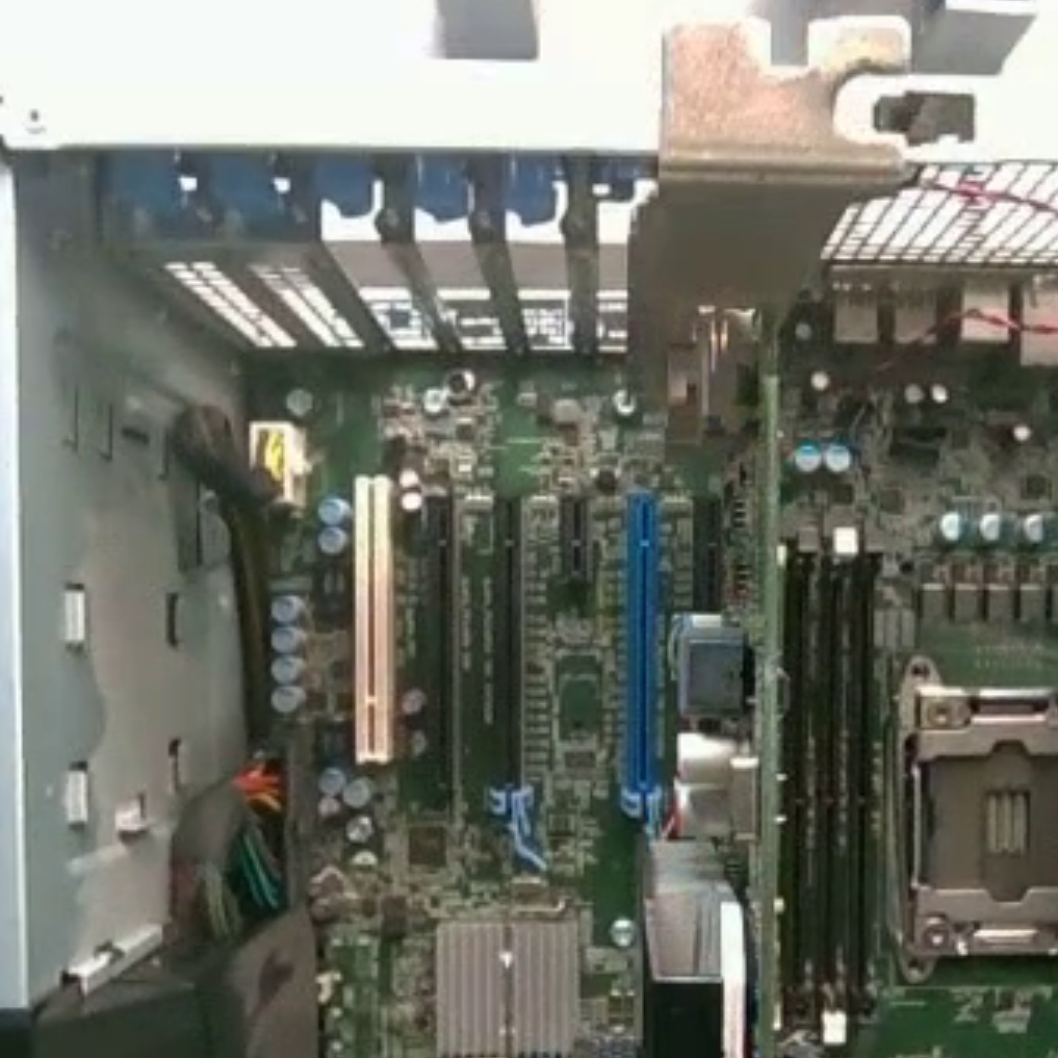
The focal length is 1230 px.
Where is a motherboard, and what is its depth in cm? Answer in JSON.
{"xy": [997, 557], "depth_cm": 38.5}
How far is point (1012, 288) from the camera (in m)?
0.355
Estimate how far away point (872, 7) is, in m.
0.393
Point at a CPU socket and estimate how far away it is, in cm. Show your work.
Position in the image: (1003, 794)
Edge pixels: (1001, 690), (1011, 955)
Apparent size = √((1011 - 1001)² + (955 - 690)²) = 265 px
True size ≈ 8.4 cm
Distance = focal length · true size / apparent size = 1230 · 8.4 / 265 = 39.0 cm
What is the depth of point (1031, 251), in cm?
33.4
